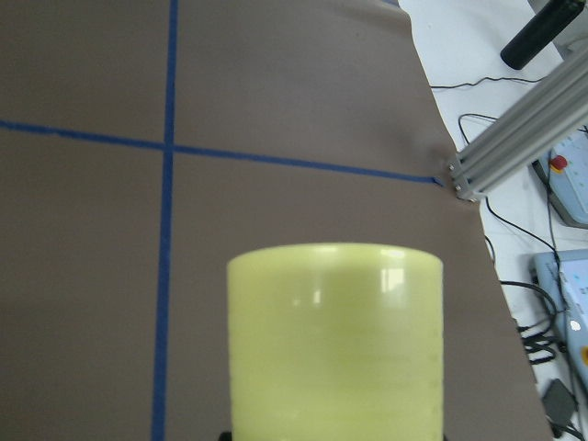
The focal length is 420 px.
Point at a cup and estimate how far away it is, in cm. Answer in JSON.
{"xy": [335, 340], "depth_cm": 9.1}
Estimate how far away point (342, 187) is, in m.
0.499
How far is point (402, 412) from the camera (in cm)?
9.3
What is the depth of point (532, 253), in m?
0.732
